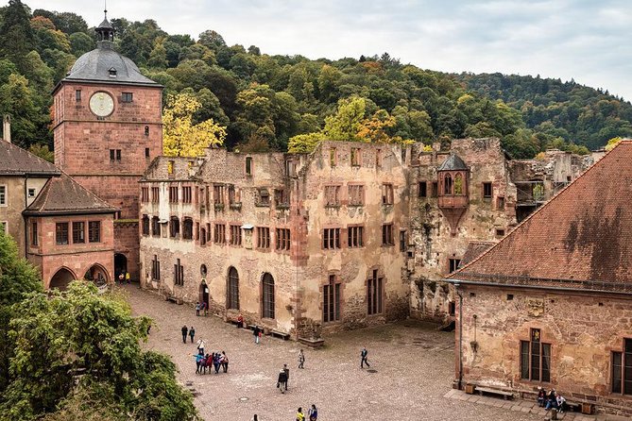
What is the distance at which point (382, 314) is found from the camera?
48.5 meters

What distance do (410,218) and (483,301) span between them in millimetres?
18594

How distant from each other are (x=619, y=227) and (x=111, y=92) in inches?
1804

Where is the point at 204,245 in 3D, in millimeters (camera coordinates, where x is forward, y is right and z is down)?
(51719, -8262, 2626)

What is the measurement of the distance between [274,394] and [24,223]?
20470 millimetres

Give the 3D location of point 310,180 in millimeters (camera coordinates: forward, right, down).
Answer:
(43625, -354, -1860)

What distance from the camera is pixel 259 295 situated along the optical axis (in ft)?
150

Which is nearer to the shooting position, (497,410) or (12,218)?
(497,410)

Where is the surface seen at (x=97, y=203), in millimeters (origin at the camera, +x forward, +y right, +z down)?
(44719, -13985, -454)

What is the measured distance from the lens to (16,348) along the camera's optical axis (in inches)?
827

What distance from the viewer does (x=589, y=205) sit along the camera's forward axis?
30609mm

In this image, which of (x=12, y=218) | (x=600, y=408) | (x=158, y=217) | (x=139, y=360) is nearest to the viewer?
(x=139, y=360)

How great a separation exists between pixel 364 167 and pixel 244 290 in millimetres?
11574

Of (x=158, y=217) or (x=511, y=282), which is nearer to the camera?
(x=511, y=282)

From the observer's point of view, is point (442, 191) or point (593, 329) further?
point (442, 191)

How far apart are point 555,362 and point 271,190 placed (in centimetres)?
2114

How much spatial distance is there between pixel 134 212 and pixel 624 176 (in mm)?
44593

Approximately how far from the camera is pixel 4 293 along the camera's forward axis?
28.0 meters

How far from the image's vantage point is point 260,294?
150 ft

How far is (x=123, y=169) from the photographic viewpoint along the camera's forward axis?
6241cm

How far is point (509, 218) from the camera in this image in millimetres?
44625

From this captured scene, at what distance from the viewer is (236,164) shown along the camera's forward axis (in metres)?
56.4

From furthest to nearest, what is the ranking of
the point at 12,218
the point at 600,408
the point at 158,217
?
the point at 158,217 > the point at 12,218 > the point at 600,408
